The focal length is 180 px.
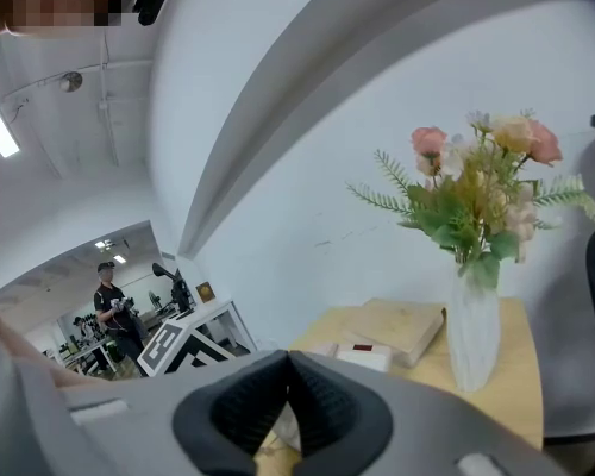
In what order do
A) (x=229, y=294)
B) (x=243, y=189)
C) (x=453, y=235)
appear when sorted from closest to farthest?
1. (x=453, y=235)
2. (x=243, y=189)
3. (x=229, y=294)

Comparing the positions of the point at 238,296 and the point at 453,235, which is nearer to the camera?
the point at 453,235

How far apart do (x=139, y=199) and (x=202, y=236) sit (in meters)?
1.696

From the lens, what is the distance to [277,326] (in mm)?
1097

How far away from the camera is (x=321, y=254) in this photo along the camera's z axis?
0.654 meters

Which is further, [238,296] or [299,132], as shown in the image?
[238,296]

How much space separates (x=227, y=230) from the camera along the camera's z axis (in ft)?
3.808

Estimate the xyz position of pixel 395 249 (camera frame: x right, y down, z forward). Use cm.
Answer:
(26.9, 2.6, 46.1)

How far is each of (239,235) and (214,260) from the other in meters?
0.702

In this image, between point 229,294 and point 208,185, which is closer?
point 208,185

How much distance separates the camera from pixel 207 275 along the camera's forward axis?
6.583 feet

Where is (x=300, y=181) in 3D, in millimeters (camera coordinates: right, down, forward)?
(11, -199, 624)

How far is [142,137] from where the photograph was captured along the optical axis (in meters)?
1.961

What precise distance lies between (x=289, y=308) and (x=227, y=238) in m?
0.654

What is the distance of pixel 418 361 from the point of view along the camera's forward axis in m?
0.267

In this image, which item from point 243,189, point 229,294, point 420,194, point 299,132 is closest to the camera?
point 420,194

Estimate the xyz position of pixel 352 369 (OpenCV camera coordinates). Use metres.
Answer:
(0.030, 0.068, 0.077)

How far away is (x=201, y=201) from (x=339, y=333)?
42.91 inches

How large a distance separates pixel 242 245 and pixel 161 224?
215.9 centimetres

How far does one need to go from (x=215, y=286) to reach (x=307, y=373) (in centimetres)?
208.6

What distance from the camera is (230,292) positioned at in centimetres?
155.9

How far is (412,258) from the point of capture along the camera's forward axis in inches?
17.06

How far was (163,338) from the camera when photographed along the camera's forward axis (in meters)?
0.151
